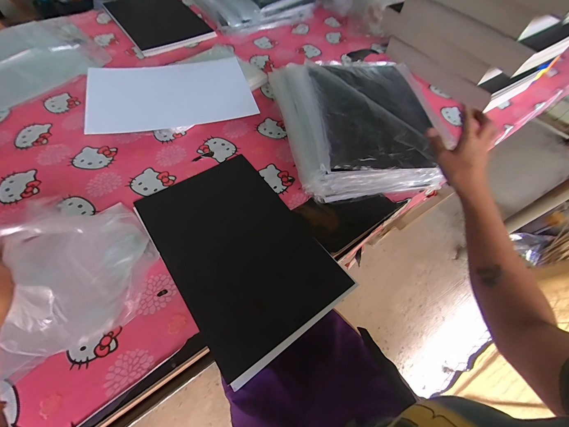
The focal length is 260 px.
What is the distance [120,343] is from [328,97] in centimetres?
61.5

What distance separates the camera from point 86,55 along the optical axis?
784mm

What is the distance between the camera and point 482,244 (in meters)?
0.398

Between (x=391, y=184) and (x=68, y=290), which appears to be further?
(x=391, y=184)

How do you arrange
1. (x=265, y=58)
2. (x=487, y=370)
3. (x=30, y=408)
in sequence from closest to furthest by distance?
(x=30, y=408) → (x=265, y=58) → (x=487, y=370)

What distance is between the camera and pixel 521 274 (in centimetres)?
37.7

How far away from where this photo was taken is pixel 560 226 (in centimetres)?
161.6

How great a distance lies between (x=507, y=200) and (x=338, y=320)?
5.898 feet

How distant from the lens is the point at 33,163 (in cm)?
56.7

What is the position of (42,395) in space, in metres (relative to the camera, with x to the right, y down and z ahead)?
(-0.333, 0.250, 0.354)

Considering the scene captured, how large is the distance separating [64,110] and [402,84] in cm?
86.9

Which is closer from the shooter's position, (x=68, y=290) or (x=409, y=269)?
(x=68, y=290)

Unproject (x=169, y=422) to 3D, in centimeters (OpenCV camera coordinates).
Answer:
(-46.5, 84.4, 103.7)

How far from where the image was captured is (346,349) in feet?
1.762

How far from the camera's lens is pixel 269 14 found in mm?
906

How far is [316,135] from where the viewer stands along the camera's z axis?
54.1 centimetres

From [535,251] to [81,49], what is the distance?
236.2cm

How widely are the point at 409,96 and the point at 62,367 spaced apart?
0.835 m

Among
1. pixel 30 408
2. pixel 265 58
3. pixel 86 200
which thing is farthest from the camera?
pixel 265 58

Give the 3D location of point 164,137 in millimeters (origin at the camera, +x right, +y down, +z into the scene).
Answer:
(-294, -185, 627)

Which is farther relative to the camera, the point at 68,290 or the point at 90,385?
the point at 68,290

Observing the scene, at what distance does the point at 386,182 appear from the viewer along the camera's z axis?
549 mm

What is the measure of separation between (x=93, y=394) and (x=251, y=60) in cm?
90.4
